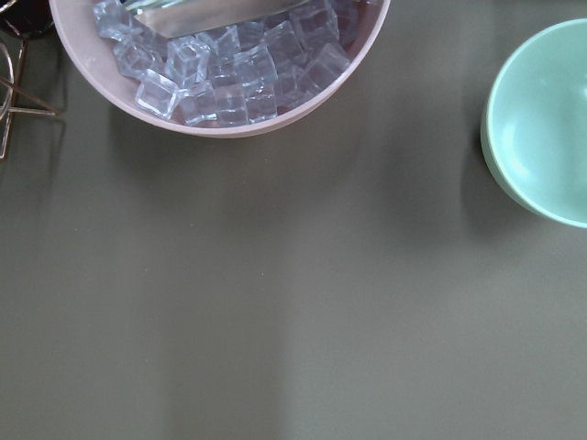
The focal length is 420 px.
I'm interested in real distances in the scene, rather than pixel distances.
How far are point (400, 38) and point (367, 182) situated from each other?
117 mm

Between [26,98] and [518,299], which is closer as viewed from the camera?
[518,299]

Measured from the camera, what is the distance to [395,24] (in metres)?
0.333

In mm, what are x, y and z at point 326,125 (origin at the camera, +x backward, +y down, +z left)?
(-330, -73, -24)

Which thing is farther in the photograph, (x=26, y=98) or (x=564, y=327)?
(x=26, y=98)

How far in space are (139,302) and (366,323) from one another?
0.175 meters

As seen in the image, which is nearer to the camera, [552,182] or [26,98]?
[552,182]

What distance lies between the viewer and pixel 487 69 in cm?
32.8

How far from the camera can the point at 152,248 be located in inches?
13.01

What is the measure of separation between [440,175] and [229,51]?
17.8 cm

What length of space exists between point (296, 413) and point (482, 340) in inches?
5.89

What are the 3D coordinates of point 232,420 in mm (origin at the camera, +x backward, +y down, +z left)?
(-321, 153, 47)

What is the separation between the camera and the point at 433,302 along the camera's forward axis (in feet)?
1.047

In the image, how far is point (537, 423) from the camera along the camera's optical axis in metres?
0.311

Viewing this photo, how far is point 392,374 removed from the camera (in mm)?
317

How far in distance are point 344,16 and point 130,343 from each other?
283 millimetres

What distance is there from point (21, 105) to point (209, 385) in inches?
10.60

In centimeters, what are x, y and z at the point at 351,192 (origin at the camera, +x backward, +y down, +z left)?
(-32.6, -2.1, -4.4)

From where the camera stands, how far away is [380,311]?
320mm

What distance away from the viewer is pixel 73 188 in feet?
1.102

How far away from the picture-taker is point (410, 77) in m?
0.330
